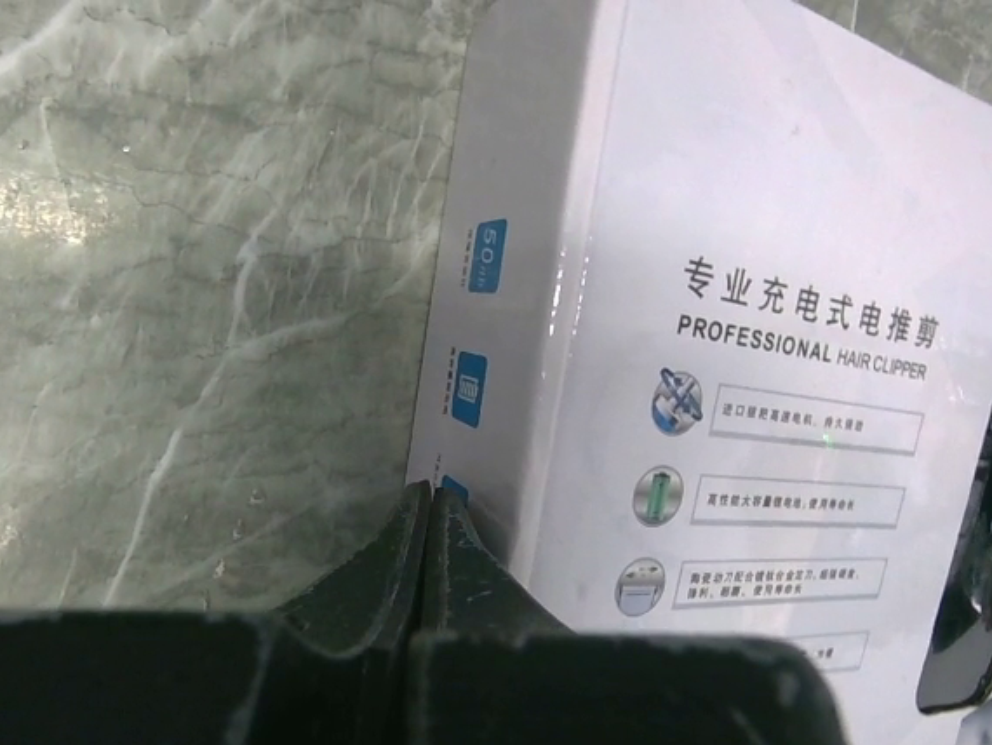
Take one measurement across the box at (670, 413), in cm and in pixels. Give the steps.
Actual size ≈ 15.9 cm
Opposite edges: (416, 413), (989, 413)
Size in the image = 989 − 416 = 573 px
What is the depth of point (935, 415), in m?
0.18
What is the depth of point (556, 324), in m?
0.13
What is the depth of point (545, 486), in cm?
13.4
